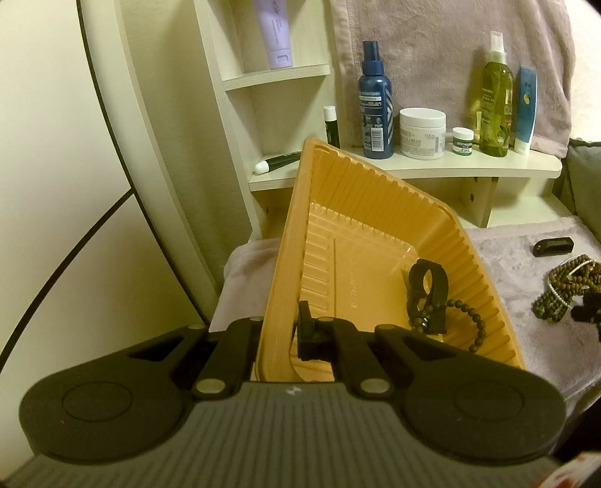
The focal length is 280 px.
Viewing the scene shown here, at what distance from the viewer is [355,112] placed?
0.329 m

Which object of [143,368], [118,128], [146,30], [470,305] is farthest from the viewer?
[118,128]

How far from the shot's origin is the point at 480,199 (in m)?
0.329

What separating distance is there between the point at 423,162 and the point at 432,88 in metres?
0.108

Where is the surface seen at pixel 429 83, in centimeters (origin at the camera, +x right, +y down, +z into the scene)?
(17.6, -20.1, 29.3)

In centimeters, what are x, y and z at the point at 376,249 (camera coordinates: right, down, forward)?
(8.7, 1.2, 28.7)

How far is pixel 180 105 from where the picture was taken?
0.346 m

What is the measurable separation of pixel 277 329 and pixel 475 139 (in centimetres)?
38.7

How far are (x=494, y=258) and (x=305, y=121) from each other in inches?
12.07

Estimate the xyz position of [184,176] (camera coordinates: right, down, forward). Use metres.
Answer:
(-0.177, -0.099, 0.417)

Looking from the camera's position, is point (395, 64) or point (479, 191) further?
point (479, 191)

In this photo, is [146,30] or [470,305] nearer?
[470,305]

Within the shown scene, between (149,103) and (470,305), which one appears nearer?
(470,305)

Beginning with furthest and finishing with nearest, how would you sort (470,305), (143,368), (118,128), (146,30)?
1. (118,128)
2. (146,30)
3. (470,305)
4. (143,368)

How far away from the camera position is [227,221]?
46.2 cm

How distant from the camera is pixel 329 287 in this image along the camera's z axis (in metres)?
0.218

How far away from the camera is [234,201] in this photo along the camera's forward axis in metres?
0.437

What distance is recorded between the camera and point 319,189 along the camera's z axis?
29.2cm

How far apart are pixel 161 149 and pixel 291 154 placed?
210 mm

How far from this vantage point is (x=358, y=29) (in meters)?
0.264

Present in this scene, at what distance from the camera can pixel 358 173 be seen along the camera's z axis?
0.287 metres

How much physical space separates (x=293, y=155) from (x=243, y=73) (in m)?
0.130

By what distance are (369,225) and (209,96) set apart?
27.2cm
